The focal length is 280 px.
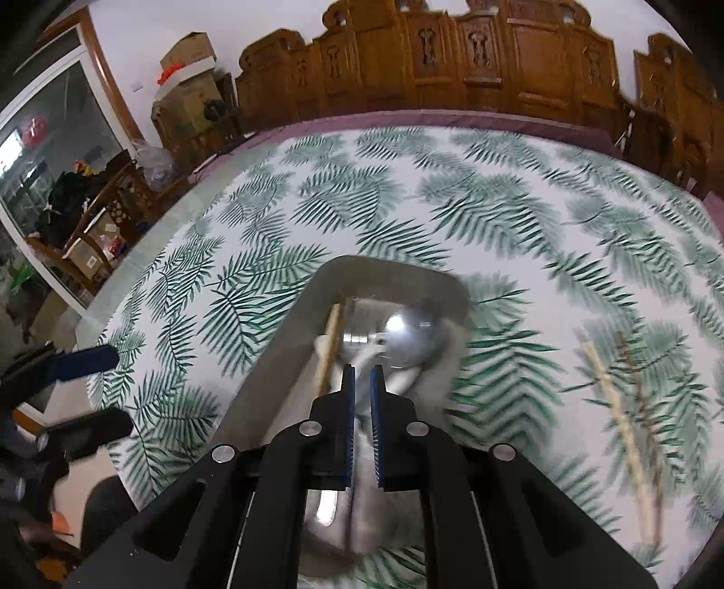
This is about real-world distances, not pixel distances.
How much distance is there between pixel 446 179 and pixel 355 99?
1.11 meters

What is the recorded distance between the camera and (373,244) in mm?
305

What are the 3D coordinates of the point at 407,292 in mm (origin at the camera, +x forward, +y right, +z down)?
(221, 38, -10)

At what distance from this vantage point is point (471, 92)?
81.9 centimetres

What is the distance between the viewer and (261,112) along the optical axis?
1376 millimetres

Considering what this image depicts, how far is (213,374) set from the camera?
251mm

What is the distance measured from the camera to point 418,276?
0.20 metres

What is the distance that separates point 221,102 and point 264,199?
157.2 cm

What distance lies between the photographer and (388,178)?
39.5cm

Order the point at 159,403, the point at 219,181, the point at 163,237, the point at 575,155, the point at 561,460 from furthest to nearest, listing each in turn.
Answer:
1. the point at 219,181
2. the point at 163,237
3. the point at 575,155
4. the point at 159,403
5. the point at 561,460

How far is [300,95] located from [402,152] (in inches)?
48.26

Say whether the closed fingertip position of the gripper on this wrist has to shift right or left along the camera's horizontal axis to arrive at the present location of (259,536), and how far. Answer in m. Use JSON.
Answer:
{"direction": "left", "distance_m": 0.022}

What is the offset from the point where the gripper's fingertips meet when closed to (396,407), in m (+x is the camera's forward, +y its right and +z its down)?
(-0.036, 0.012, -0.001)

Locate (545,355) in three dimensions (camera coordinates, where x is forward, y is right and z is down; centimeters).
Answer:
(18.1, 14.5, 3.9)

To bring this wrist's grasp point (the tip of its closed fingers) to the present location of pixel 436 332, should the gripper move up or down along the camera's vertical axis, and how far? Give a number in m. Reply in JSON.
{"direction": "up", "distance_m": 0.019}

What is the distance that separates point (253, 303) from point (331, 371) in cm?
14.0

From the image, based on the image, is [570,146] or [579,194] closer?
[579,194]

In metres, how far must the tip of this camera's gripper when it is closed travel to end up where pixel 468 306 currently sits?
0.10

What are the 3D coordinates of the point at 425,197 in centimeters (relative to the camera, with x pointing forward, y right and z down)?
(34.1, 8.5, -14.3)

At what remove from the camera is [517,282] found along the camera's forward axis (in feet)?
0.75

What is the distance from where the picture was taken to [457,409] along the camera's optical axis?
0.587ft

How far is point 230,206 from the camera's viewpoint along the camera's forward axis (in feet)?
1.63

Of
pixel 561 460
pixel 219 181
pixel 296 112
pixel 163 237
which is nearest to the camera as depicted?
pixel 561 460

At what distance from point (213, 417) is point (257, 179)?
1.710 ft

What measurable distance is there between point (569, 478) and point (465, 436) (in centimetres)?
8.7

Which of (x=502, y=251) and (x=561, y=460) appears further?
(x=502, y=251)

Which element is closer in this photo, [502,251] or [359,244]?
[502,251]
